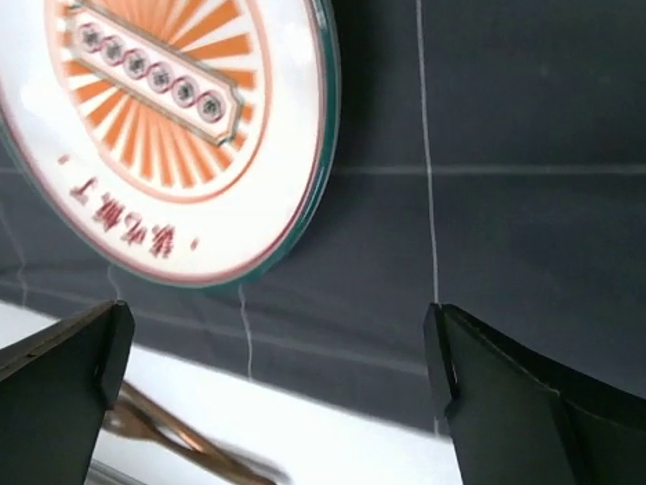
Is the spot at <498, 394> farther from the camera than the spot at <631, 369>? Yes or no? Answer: no
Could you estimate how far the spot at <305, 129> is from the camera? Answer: about 19.5 centimeters
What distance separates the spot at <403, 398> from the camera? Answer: about 23.9 centimeters
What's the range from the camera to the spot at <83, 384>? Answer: about 12.2 centimeters
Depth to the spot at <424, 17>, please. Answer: about 16.9 centimeters
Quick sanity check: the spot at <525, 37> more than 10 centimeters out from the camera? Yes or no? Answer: yes
